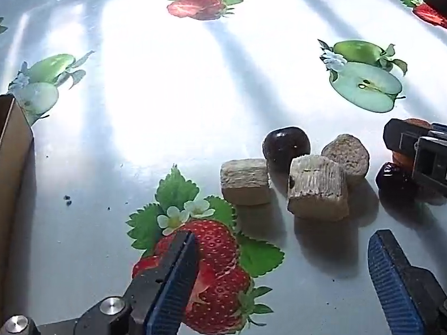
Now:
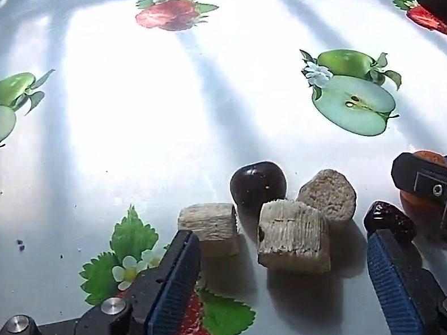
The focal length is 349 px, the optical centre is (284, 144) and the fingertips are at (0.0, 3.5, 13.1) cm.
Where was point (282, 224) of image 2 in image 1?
[310, 173]
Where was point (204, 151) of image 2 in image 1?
[235, 120]
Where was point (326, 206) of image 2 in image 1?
[345, 163]
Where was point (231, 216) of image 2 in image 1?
[265, 168]
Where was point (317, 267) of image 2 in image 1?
[337, 212]
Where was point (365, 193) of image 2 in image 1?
[376, 157]
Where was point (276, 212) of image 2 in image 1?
[304, 164]
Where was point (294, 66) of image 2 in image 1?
[313, 53]
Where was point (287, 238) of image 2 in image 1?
[314, 183]
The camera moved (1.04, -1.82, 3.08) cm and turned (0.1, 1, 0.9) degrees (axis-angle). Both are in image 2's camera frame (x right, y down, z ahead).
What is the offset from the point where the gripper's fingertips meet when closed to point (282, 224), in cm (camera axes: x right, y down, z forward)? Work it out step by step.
Match in image 1: (310, 173)
Lens distortion: small
Corrected for the turn = (310, 173) rotated by (-0.1, -1, -0.9) degrees = (304, 173)
Disparity in y = 173 - 224 = -51 px
Pixels from centre = 173 - 144 = 29 px
Depth = (focal length · move down - pixels from centre · move ahead) / disparity = (349 · (-1.82) - 29 · 3.08) / (-51) = (-635.18 - 89.32) / (-51) = -724.5 / (-51) = 14.2 cm
Right of the camera = (x - centre x) · depth / focal length = (282 - 284) · 14.2 / 349 = -0.1 cm
Down from the camera = (y - centre y) · depth / focal length = (224 - 144) · 14.2 / 349 = 3.3 cm
Offset = (right, down, depth) - fingertips = (-0.1, 3.3, 14.2) - (0.0, 3.5, 13.1) = (-0.1, -0.2, 1.1) cm
Between the fingers? maybe
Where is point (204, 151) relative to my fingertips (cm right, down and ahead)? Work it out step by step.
Match in image 1: (235, 120)
Lens distortion: small
Corrected for the turn = (235, 120) rotated by (-0.1, -1, -0.9) degrees = (228, 121)
Disparity in y = 121 - 151 = -30 px
Pixels from centre = 121 - 144 = -23 px
Depth = (focal length · move down - pixels from centre · move ahead) / disparity = (349 · (-1.82) - (-23) · 3.08) / (-30) = (-635.18 - (-70.84)) / (-30) = -564.34 / (-30) = 18.8 cm
Right of the camera = (x - centre x) · depth / focal length = (204 - 284) · 18.8 / 349 = -4.3 cm
Down from the camera = (y - centre y) · depth / focal length = (151 - 144) · 18.8 / 349 = 0.4 cm
Offset = (right, down, depth) - fingertips = (-4.3, 0.4, 18.8) - (0.0, 3.5, 13.1) = (-4.3, -3.1, 5.7) cm
Between the fingers? no
